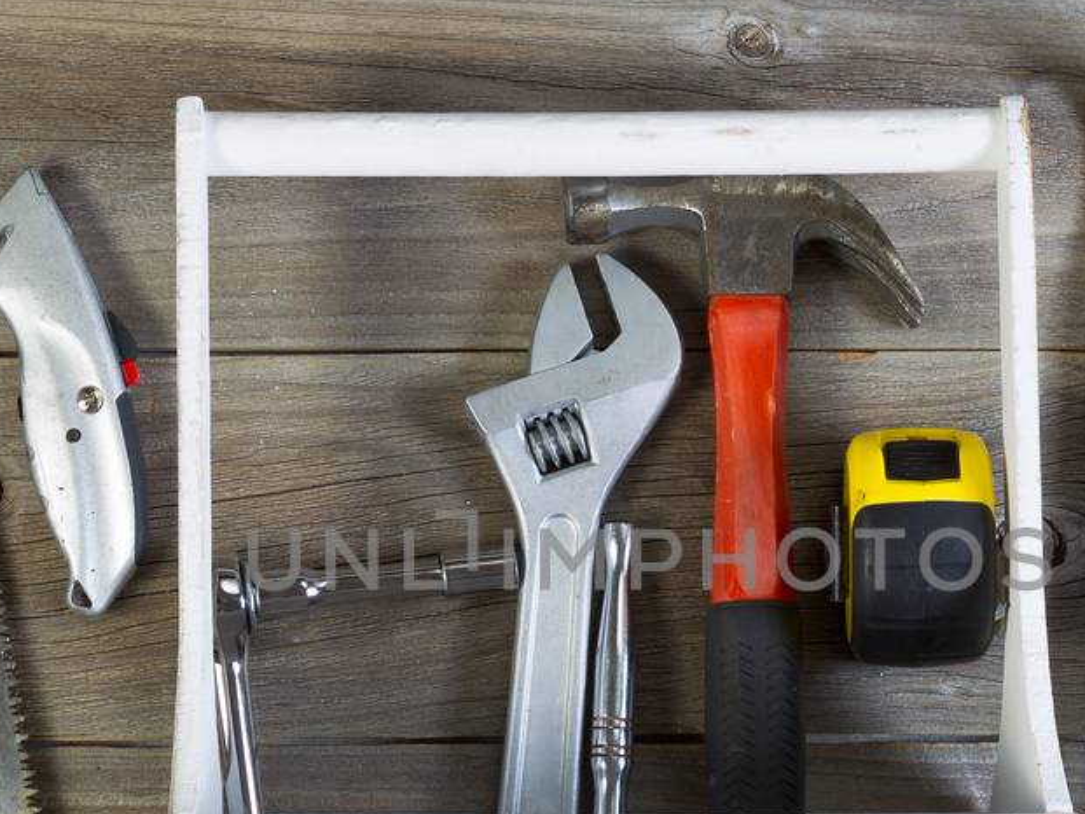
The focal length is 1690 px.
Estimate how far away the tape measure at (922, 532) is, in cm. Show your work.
Edges: (921, 427), (921, 666)
Physical size ≈ 10.9 cm
Size in pixels = 666 − 427 = 239 px
Distance from the camera = focal length × physical size ÷ size in pixels = 1690 × 10.9 ÷ 239 = 77.1 cm
